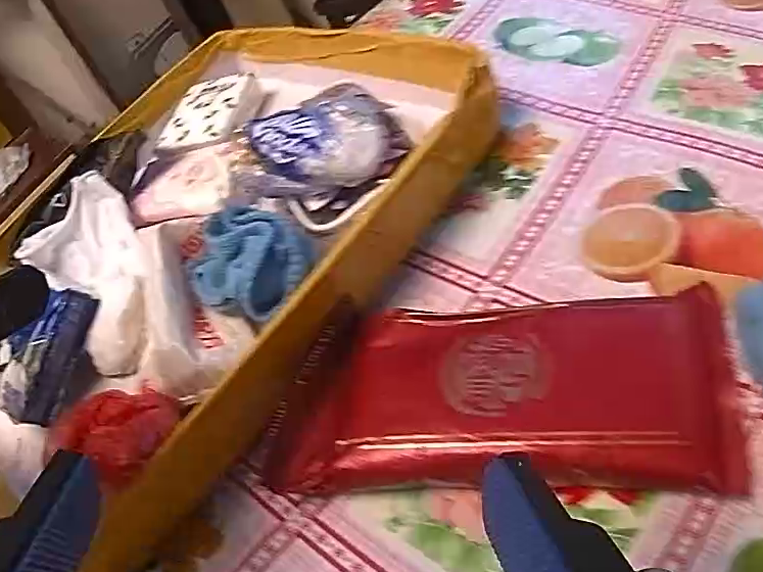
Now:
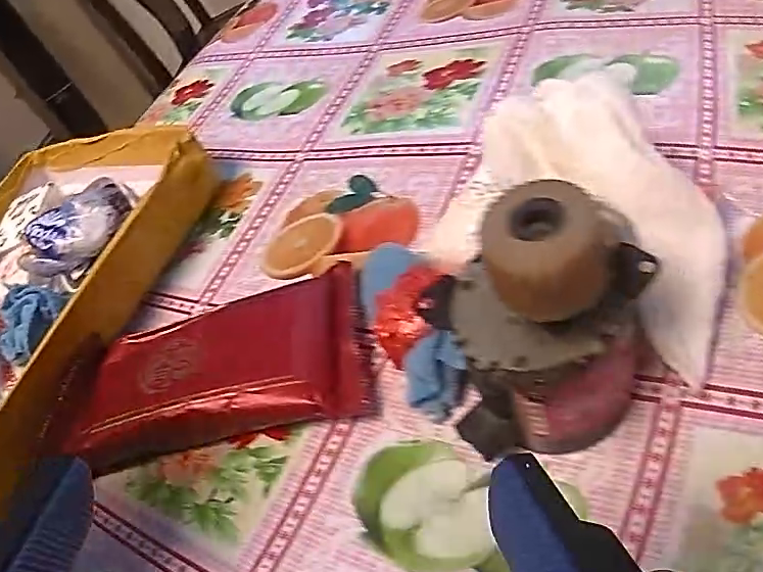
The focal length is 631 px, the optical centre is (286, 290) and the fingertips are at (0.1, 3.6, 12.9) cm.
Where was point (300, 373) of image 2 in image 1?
[687, 431]
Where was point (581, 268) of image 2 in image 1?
out of view
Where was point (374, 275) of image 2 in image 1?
out of view
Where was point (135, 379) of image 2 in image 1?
[434, 383]
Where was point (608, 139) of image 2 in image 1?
out of view
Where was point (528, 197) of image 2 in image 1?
out of view
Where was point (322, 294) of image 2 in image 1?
[695, 324]
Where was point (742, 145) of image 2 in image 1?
out of view
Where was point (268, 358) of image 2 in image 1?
[646, 401]
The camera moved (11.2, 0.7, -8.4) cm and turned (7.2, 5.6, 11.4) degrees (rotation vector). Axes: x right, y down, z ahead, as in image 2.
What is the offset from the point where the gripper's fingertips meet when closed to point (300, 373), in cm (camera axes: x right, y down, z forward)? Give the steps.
Same point in image 1: (687, 431)
Lens distortion: too large to triangulate
Depth by eye ≈ 25.5 cm
Right of the camera = (x − centre x) × depth / focal length = (300 − 286) × 25.5 / 631 = 0.6 cm
Down from the camera = (y − centre y) × depth / focal length = (373 − 290) × 25.5 / 631 = 3.4 cm
Offset = (right, down, depth) − fingertips = (0.6, 3.4, 25.5) − (0.1, 3.6, 12.9) = (0.5, -0.2, 12.6) cm
Between the fingers? no
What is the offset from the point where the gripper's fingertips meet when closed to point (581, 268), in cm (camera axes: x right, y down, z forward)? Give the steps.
Same point in image 1: out of view, so can't triangulate
Depth by eye ≈ 14.1 cm
Right of the camera ≈ 7.2 cm
Down from the camera ≈ -0.5 cm
Offset = (right, down, depth) − fingertips = (7.2, -0.5, 14.1) − (0.1, 3.6, 12.9) = (7.1, -4.1, 1.2) cm
Between the fingers? no
